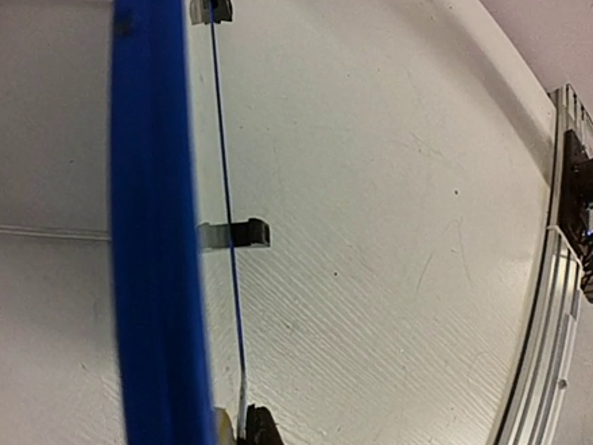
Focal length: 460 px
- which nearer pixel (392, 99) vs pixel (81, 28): Pixel (81, 28).
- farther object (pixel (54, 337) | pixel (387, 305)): Pixel (387, 305).
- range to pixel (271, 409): 25.2 centimetres.
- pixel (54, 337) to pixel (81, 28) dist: 17.8 centimetres.
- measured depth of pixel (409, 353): 32.4 centimetres.
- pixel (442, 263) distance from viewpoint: 37.0 centimetres.
